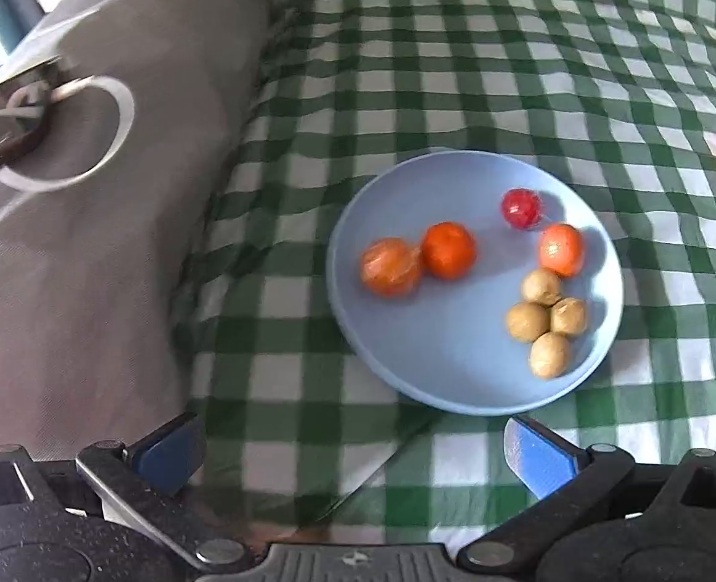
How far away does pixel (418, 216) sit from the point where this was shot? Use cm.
32.8
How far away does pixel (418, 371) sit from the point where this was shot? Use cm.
27.1
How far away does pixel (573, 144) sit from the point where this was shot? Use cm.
36.6
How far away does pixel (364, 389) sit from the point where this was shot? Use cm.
28.0
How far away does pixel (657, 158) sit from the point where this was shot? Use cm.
35.2
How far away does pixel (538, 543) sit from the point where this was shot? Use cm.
6.0
